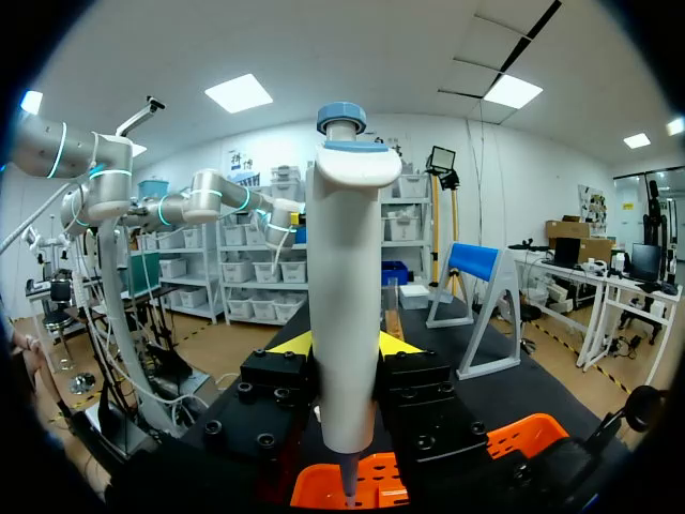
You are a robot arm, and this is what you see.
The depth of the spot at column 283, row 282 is 2.4 m.
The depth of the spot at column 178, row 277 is 2.5 m.
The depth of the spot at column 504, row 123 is 2.3 m.
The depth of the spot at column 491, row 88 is 1.6 m.
